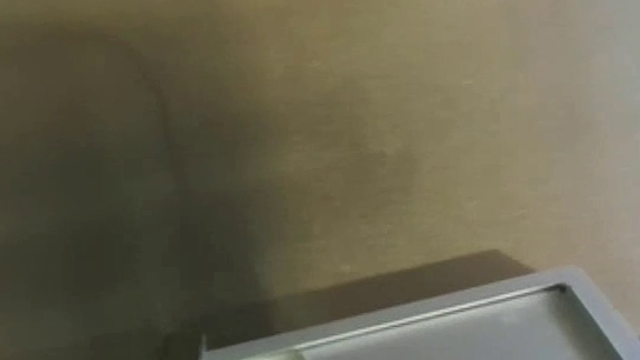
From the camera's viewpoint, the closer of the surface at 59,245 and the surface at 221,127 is the surface at 59,245.
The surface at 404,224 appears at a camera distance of 10.2 inches.
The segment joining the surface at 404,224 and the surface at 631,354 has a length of 2.9 inches.
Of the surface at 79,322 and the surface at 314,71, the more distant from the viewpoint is the surface at 314,71.
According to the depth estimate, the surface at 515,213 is 10.7 inches from the camera.
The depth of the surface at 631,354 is 8.9 inches.
